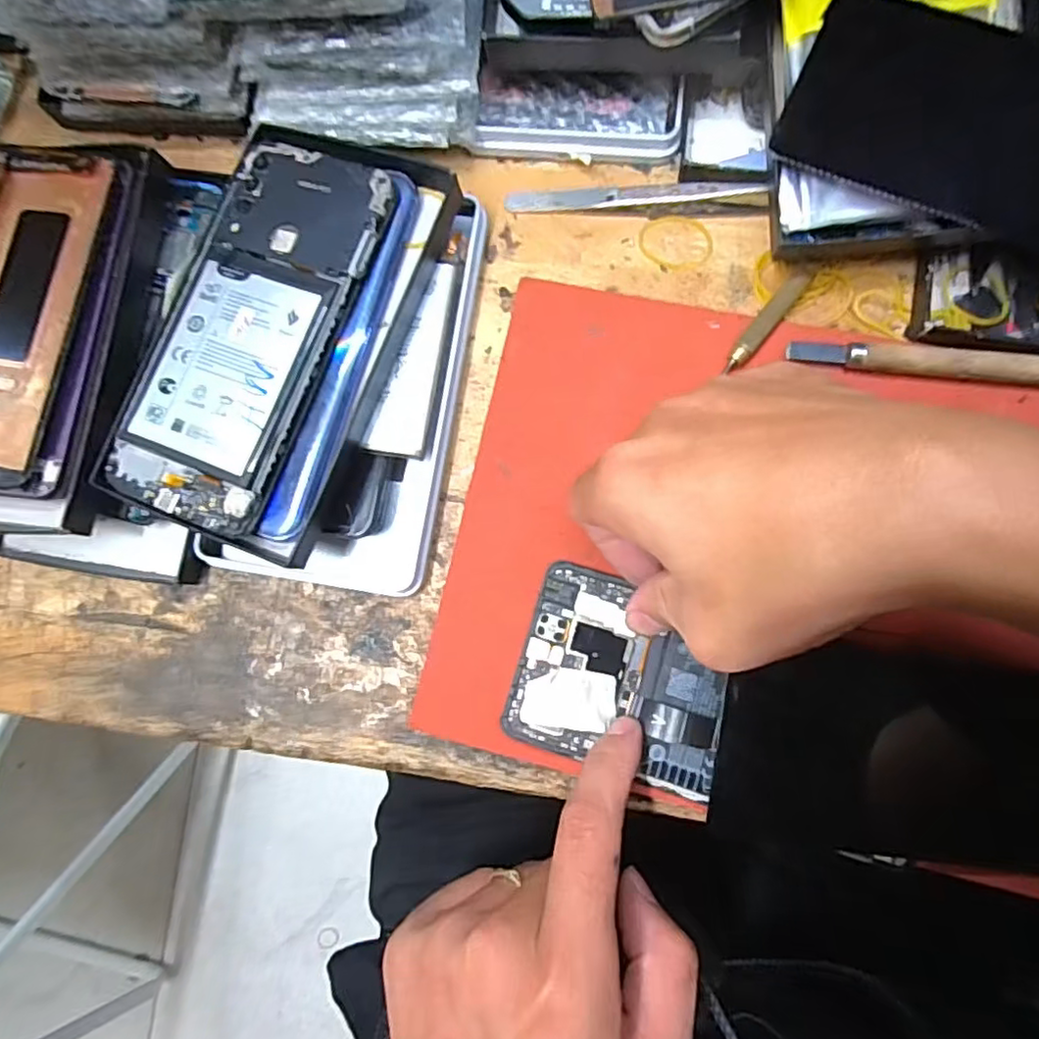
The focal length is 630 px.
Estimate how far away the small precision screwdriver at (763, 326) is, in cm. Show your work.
Edges: (812, 265), (724, 374)
Actual size parallel to the image plane ≈ 6.0 cm
Size in pixels = √((812 - 724)² + (374 - 265)²) = 140 px
Depth = focal length × actual size / size in pixels = 630 × 6.0 / 140 = 27.0 cm
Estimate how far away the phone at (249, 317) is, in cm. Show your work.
Edges: (332, 153), (167, 517)
Actual size parallel to the image plane ≈ 16.4 cm
Size in pixels = √((332 - 167)² + (517 - 153)²) = 400 px
Depth = focal length × actual size / size in pixels = 630 × 16.4 / 400 = 25.8 cm
